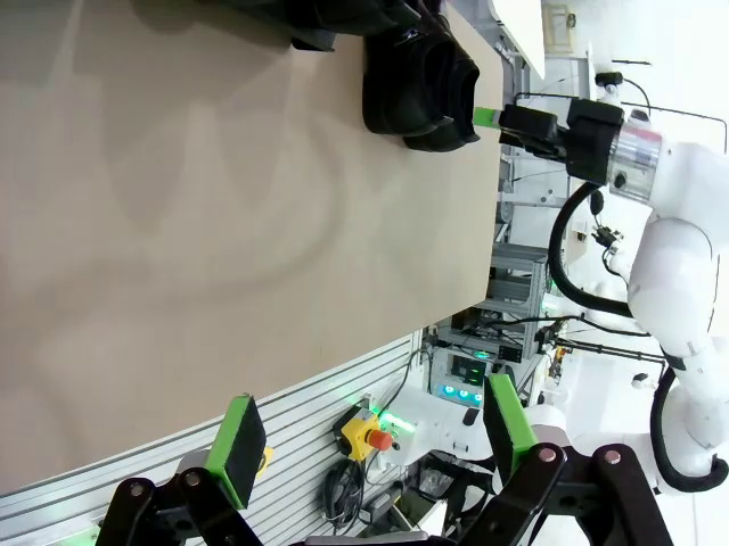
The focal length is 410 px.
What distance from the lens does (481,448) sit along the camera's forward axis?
77.7cm

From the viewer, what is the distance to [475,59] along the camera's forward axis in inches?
29.30

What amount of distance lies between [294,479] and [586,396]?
2.897 m

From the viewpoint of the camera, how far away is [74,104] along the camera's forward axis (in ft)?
0.720

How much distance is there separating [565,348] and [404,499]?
6.825ft

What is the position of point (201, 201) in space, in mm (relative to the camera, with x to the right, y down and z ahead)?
(-141, -66, 330)

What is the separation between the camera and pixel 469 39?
2.322 feet

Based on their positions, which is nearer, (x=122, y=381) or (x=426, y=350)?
(x=122, y=381)

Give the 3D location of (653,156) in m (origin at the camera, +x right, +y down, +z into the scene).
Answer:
(0.295, -0.127, 0.341)

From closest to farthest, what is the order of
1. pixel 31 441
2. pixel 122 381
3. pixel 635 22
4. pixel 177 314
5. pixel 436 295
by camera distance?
1. pixel 31 441
2. pixel 122 381
3. pixel 177 314
4. pixel 436 295
5. pixel 635 22

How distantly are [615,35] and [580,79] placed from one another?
0.677 m

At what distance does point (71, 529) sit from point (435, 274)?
0.699 meters

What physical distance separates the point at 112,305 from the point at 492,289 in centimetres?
295.1

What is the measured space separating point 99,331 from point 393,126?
0.388 meters

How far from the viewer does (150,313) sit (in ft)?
1.002

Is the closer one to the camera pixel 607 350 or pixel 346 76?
pixel 346 76

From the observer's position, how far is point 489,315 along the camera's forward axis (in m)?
3.007

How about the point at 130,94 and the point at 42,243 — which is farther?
the point at 130,94

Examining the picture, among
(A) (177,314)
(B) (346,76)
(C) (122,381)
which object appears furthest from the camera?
(B) (346,76)

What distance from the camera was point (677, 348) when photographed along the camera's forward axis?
34.9 centimetres

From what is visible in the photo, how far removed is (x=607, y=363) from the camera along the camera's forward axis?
2.783 metres

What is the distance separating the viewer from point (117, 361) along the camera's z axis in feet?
0.933

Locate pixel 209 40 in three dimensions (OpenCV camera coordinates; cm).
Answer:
(-13.6, -20.6, 29.6)
